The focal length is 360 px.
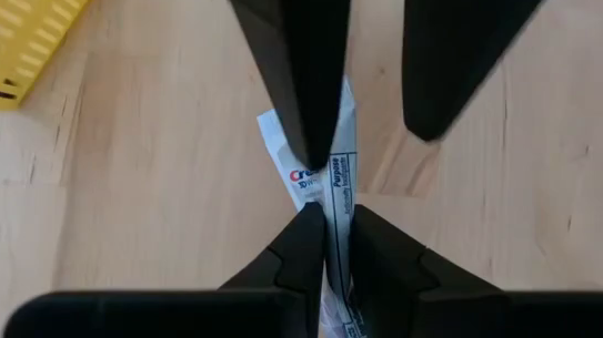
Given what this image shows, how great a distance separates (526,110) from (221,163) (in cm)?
15.1

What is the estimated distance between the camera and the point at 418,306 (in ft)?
0.184

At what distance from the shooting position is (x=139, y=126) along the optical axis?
183 millimetres

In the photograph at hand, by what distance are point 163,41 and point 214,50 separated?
0.028 meters

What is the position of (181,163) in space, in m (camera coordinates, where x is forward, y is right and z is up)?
(0.180, -0.060, 0.003)

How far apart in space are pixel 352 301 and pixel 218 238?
0.096 m

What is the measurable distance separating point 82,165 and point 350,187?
0.154m

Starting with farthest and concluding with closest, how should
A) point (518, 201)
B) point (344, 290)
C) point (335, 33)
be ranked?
point (518, 201), point (344, 290), point (335, 33)

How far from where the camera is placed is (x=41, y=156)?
18.6 cm

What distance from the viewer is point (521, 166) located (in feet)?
0.555

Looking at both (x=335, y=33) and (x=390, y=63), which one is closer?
(x=335, y=33)

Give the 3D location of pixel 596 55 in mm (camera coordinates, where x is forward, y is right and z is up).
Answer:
(170, 143, 55)

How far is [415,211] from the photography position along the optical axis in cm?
17.1

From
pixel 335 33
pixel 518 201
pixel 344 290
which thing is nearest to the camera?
pixel 335 33

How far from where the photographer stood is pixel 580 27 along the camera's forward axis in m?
0.172

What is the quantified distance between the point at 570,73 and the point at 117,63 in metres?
0.227

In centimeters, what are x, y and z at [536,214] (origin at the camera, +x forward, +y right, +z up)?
(16.7, 11.0, -2.1)

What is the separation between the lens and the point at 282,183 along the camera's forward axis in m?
0.176

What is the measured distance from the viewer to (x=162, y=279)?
0.177 meters

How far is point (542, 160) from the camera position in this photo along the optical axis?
169 mm

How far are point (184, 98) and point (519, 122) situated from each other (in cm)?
16.5

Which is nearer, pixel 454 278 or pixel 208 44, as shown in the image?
pixel 454 278

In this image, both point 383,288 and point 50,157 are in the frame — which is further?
point 50,157
